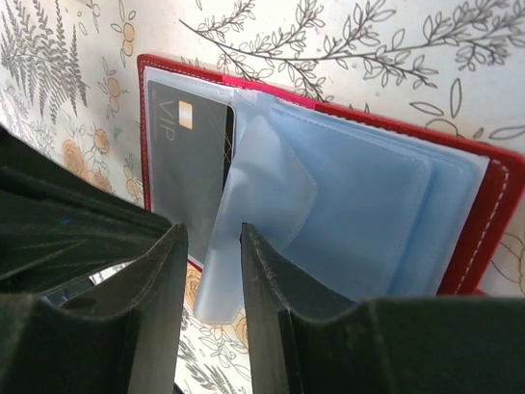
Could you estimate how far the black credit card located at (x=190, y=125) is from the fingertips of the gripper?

5.2 cm.

